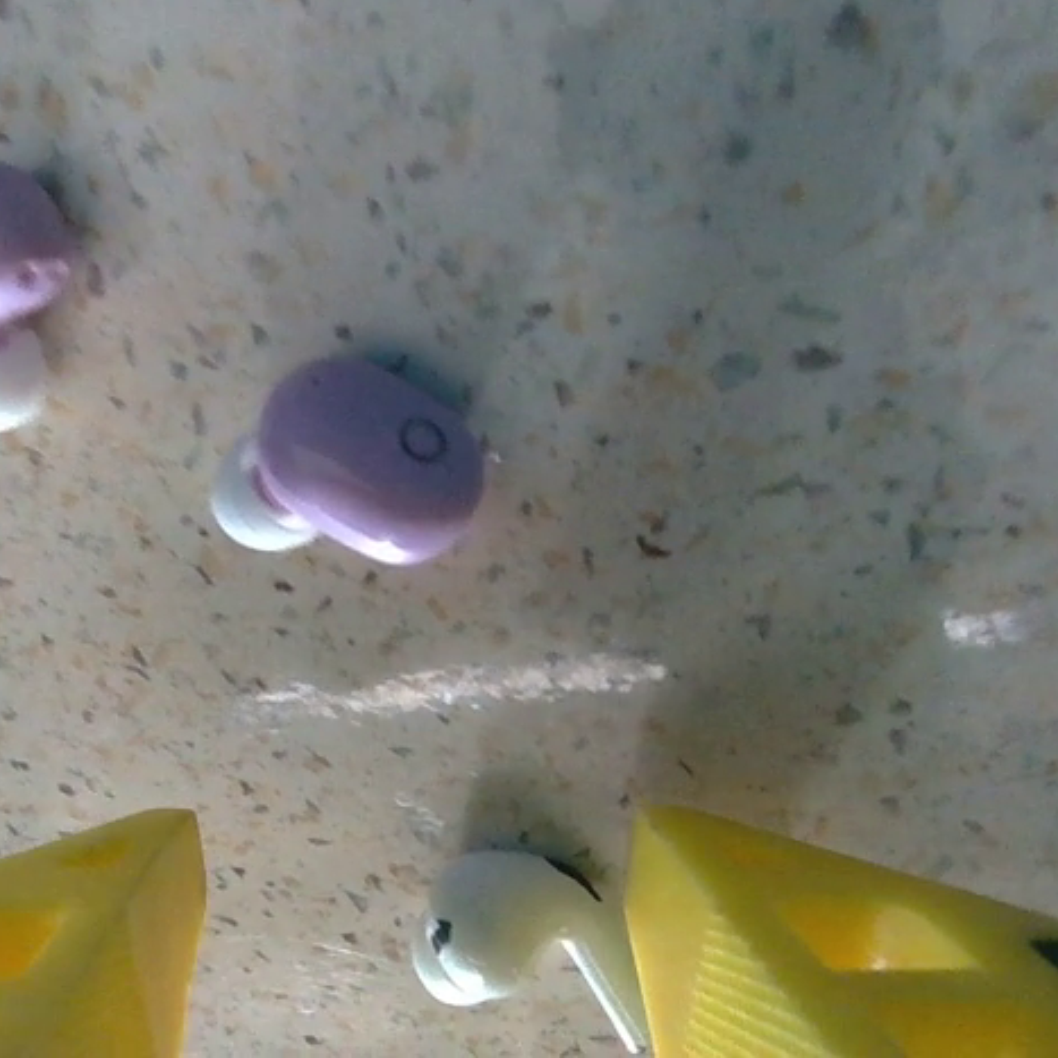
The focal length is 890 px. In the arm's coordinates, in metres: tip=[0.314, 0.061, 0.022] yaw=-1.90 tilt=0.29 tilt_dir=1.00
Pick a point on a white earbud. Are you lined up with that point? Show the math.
White earbud: at (499, 925)
Going straight down, the gripper lands at: (442, 778)
Error right in the image ≈ 0.009 m
Error up in the image ≈ -0.013 m
Image right, in the arm's axes = (cos(yaw), sin(yaw)) = (cos(-1.90), sin(-1.90)) = (-0.323, -0.946)
Image up, in the arm's axes = (-sin(yaw), cos(yaw)) = (0.946, -0.323)
Move = error right × image right + error up × image up = 0.009 × (-0.323, -0.946) + (-0.013) × (0.946, -0.323) = (-0.015, -0.004) m
Goal = tip + move = (0.314, 0.061) + (-0.015, -0.004) = (0.299, 0.057) m
Distance to move = √((-0.015)² + (-0.004)²) = 0.016 m
Lined up (within 0.02 m)? 0.016 < 0.02, so yes
